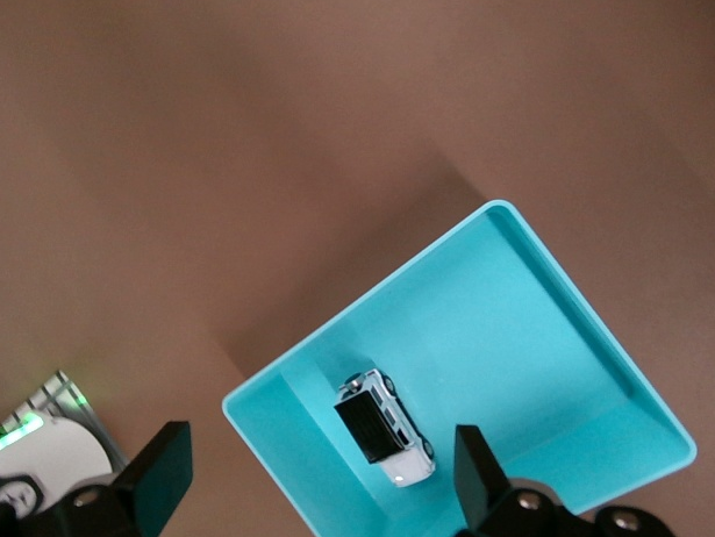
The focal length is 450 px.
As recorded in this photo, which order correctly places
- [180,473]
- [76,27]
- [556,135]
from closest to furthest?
[180,473] < [556,135] < [76,27]

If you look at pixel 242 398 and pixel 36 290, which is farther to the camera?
pixel 36 290

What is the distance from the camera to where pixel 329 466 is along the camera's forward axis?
0.439m

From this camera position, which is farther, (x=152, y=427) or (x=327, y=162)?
(x=152, y=427)

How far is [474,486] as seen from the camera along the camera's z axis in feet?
0.399

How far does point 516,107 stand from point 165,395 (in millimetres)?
473

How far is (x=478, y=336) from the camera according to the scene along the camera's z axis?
0.415m

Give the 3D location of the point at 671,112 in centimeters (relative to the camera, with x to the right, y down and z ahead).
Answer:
(25.2, -12.6, 35.9)

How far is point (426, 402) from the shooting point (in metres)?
0.436

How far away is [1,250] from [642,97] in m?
0.686

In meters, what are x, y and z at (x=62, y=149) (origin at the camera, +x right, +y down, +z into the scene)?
(-0.326, -0.132, 0.492)

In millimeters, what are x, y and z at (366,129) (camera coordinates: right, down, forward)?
(9, -129, 419)

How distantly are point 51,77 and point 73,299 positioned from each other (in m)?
0.247

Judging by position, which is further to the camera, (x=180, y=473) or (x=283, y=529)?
(x=283, y=529)

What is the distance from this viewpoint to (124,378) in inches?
20.59

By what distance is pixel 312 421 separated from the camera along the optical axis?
0.464 meters

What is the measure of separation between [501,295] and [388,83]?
0.218m

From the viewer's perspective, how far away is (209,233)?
0.467m

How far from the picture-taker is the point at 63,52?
47.4cm

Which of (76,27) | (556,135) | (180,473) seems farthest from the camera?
(76,27)

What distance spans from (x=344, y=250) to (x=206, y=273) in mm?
154

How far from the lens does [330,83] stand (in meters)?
0.419

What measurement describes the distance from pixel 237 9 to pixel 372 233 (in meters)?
0.251
